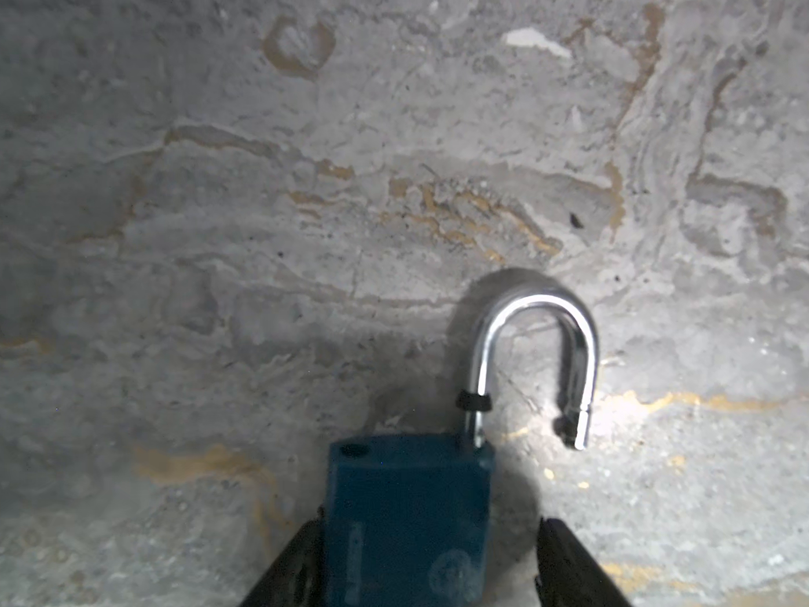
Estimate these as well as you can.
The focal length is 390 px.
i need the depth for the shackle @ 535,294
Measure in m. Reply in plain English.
The shackle @ 535,294 sits about 0.090 m away.
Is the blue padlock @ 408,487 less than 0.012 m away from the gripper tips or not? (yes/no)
No.
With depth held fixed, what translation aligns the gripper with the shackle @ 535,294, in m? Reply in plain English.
Needs 0.024 m to the right and 0.053 m up to point at the shackle @ 535,294.
